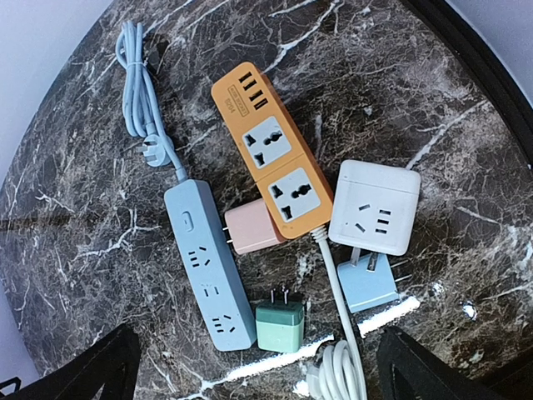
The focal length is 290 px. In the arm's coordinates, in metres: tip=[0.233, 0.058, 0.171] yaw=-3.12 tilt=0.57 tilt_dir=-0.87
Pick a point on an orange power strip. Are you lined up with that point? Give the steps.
Orange power strip: pixel (271, 162)
Spot straight below the gripper: (326, 258)
Gap right in the picture ≈ -0.042 m
Gap up in the picture ≈ 0.081 m
Picture right, in the arm's axes = (cos(yaw), sin(yaw)) = (cos(-3.12), sin(-3.12)) = (-1.000, -0.022)
Picture up, in the arm's axes = (-sin(yaw), cos(yaw)) = (0.022, -1.000)
Move = gap right × picture right + gap up × picture up = -0.042 × (-1.000, -0.022) + 0.081 × (0.022, -1.000) = (0.044, -0.080) m
New position = tip + move = (0.233, 0.058) + (0.044, -0.080) = (0.277, -0.022) m
Length of the move = √(0.044² + (-0.080)²) = 0.091 m
Lined up (within 0.02 m)? 0.091 ≥ 0.02, so no
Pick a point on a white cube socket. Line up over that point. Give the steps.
White cube socket: pixel (375, 207)
Spot straight below the gripper: (326, 258)
Gap right in the picture ≈ 0.039 m
Gap up in the picture ≈ 0.046 m
Picture right, in the arm's axes = (cos(yaw), sin(yaw)) = (cos(-3.12), sin(-3.12)) = (-1.000, -0.022)
Picture up, in the arm's axes = (-sin(yaw), cos(yaw)) = (0.022, -1.000)
Move = gap right × picture right + gap up × picture up = 0.039 × (-1.000, -0.022) + 0.046 × (0.022, -1.000) = (-0.038, -0.047) m
New position = tip + move = (0.233, 0.058) + (-0.038, -0.047) = (0.195, 0.011) m
Length of the move = √((-0.038)² + (-0.047)²) = 0.060 m
Lined up before moving (within 0.02 m)? 0.060 ≥ 0.02, so no
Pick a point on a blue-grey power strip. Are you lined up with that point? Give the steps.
Blue-grey power strip: pixel (206, 267)
Spot straight below the gripper: (326, 258)
Gap right in the picture ≈ -0.109 m
Gap up in the picture ≈ -0.013 m
Picture right, in the arm's axes = (cos(yaw), sin(yaw)) = (cos(-3.12), sin(-3.12)) = (-1.000, -0.022)
Picture up, in the arm's axes = (-sin(yaw), cos(yaw)) = (0.022, -1.000)
Move = gap right × picture right + gap up × picture up = -0.109 × (-1.000, -0.022) + (-0.013) × (0.022, -1.000) = (0.109, 0.015) m
New position = tip + move = (0.233, 0.058) + (0.109, 0.015) = (0.342, 0.073) m
Length of the move = √(0.109² + 0.015²) = 0.110 m
Lined up (within 0.02 m)? 0.110 ≥ 0.02, so no
